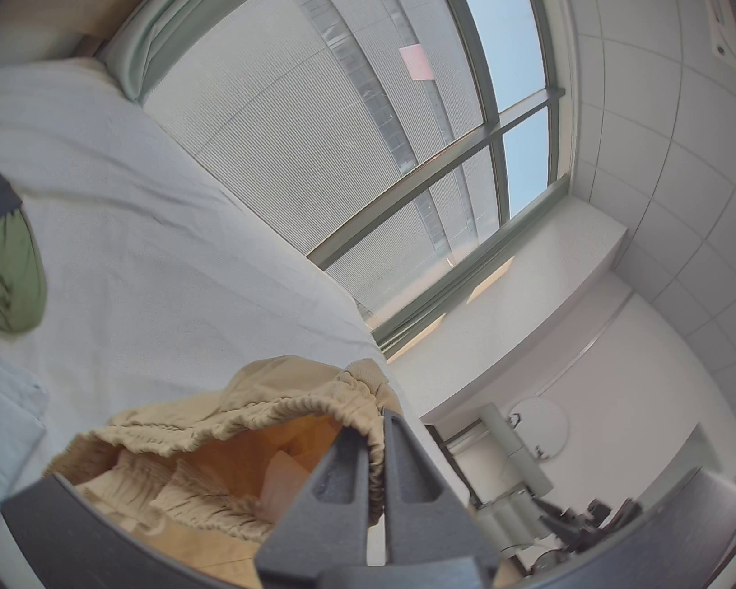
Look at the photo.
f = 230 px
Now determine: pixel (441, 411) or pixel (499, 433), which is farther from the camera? That's pixel (441, 411).
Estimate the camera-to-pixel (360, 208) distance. I'd say 150 cm.
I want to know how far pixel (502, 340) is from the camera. That's 186 cm.
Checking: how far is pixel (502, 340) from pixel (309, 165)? Roughly 198 cm.
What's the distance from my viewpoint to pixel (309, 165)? Close to 117 cm.
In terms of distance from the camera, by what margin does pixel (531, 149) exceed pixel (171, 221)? Something like 125 cm.
